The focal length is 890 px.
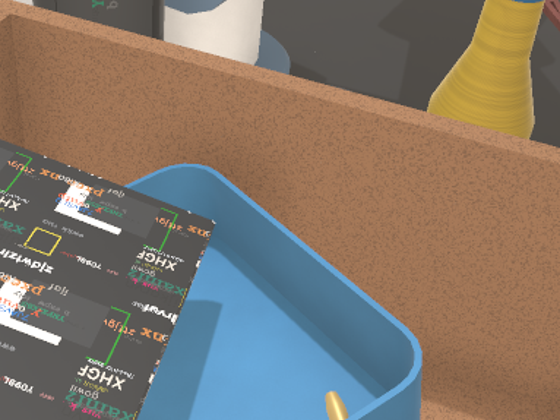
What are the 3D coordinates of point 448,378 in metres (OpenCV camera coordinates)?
(0.101, 0.101, 0.540)

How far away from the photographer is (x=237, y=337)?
444mm

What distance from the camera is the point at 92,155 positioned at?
0.531 metres

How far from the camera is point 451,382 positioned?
0.538 metres

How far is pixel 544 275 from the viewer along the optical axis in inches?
18.60

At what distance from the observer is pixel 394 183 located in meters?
0.469

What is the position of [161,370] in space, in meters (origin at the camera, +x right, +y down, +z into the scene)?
(-0.058, 0.078, 0.430)

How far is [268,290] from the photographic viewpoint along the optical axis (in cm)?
46.8

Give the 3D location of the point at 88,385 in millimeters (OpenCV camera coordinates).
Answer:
(-73, 67, 337)

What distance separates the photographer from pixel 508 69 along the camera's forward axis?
1.580 ft

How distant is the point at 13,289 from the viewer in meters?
0.362

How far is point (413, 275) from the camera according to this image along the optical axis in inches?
19.80
